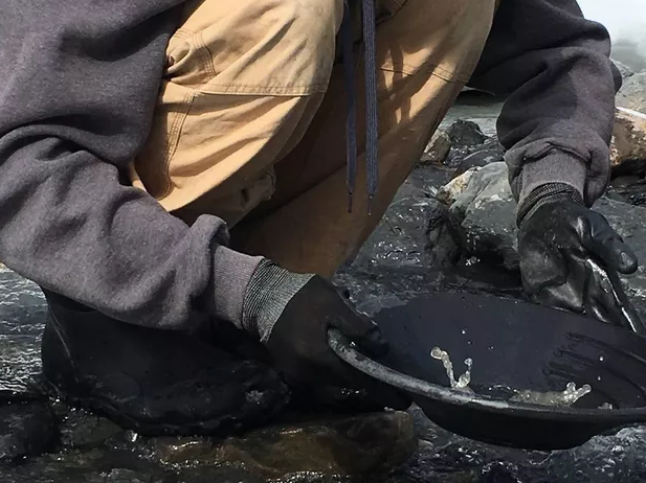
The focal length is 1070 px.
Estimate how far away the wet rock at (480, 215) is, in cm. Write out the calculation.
Edge pixels: (486, 164), (513, 270)
Physical size: about 28.4 cm
Size in the image = sqrt((513 - 486)^2 + (270 - 164)^2) = 109 px
Depth = focal length * physical size / size in the image = 1070 * 28.4 / 109 = 278.8 cm
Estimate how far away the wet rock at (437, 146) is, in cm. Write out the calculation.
Edge pixels: (444, 130), (427, 164)
Physical size: about 12.6 cm
Size in the image = sqrt((444 - 427)^2 + (164 - 130)^2) = 38 px
Depth = focal length * physical size / size in the image = 1070 * 12.6 / 38 = 354.8 cm
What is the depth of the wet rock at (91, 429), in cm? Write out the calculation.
Edge pixels: (59, 430), (122, 431)
Physical size: about 10.6 cm
Size in the image = sqrt((122 - 59)^2 + (431 - 430)^2) = 63 px
Depth = focal length * physical size / size in the image = 1070 * 10.6 / 63 = 180.0 cm
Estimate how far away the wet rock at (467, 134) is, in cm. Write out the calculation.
Edge pixels: (448, 136), (487, 136)
Physical size: about 13.9 cm
Size in the image = 487 - 448 = 39 px
Depth = focal length * physical size / size in the image = 1070 * 13.9 / 39 = 381.4 cm
